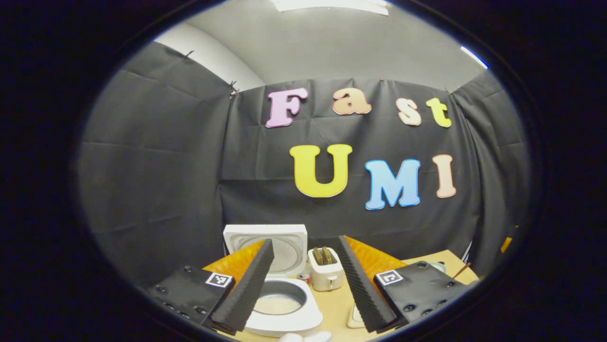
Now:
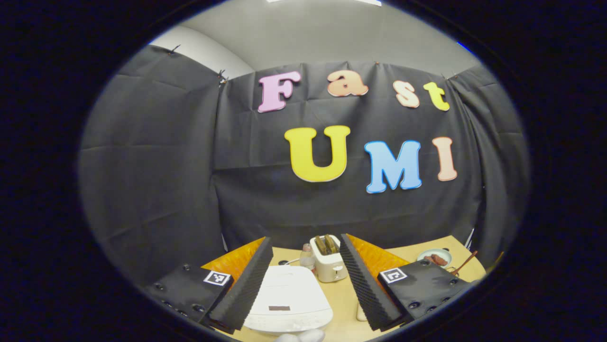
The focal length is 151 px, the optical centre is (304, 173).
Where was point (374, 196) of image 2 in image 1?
[373, 213]
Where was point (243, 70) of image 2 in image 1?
[254, 82]
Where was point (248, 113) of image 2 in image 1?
[256, 127]
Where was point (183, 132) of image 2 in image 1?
[193, 141]
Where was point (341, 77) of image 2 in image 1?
[346, 95]
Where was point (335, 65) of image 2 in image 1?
[341, 82]
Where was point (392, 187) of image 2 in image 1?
[391, 204]
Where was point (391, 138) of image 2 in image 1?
[392, 157]
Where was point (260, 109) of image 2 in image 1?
[267, 124]
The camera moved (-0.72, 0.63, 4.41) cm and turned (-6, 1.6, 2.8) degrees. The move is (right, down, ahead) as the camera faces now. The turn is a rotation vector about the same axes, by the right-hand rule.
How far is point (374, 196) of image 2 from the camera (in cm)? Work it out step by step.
Same point in image 1: (373, 213)
Lens distortion: too large to triangulate
Estimated depth ~ 78.3 cm
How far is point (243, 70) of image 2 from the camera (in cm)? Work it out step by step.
Same point in image 1: (254, 82)
Lens distortion: too large to triangulate
Estimated depth ~ 198.8 cm
